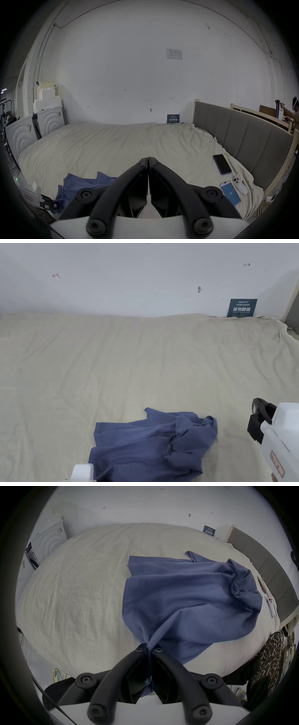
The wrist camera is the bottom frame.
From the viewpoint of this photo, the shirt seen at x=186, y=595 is 15.3 centimetres away.
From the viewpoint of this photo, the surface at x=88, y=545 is 28.9 centimetres away.
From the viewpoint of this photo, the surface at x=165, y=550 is 25.4 centimetres away.
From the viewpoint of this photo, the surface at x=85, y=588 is 16.1 centimetres away.
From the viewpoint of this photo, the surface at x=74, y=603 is 14.1 centimetres away.
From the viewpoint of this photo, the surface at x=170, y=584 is 15.6 centimetres away.
